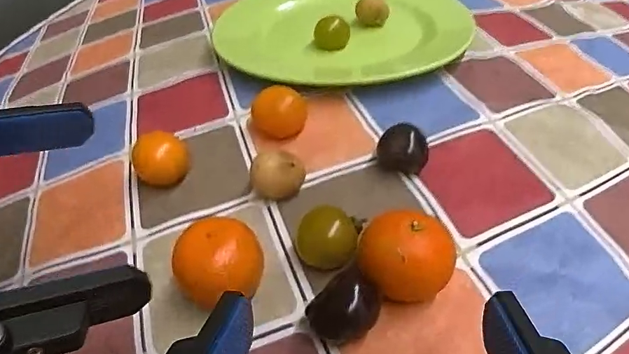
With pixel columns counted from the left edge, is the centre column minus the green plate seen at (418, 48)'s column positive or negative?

Negative.

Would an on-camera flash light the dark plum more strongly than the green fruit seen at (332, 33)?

Yes.

